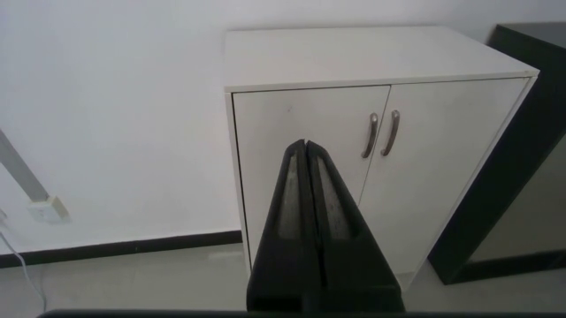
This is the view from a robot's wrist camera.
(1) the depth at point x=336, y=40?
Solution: 22.0in
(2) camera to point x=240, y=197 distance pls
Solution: 20.5in
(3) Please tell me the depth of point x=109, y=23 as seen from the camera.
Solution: 22.7in
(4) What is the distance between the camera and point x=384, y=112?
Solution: 18.5in
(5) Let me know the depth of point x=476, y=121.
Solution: 20.2in
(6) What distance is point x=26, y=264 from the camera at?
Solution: 39.1in
